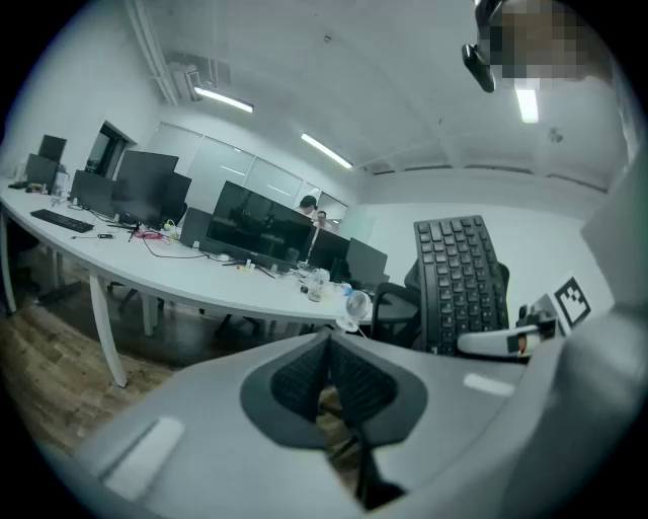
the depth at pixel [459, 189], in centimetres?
It's 224.6 cm away.
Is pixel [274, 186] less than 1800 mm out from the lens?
No
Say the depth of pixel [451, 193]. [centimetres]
About 236.0 cm from the camera.
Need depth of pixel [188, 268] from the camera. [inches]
About 22.4 in.
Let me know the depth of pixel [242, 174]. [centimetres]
276.5 cm or so.
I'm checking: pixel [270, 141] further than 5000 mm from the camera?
No
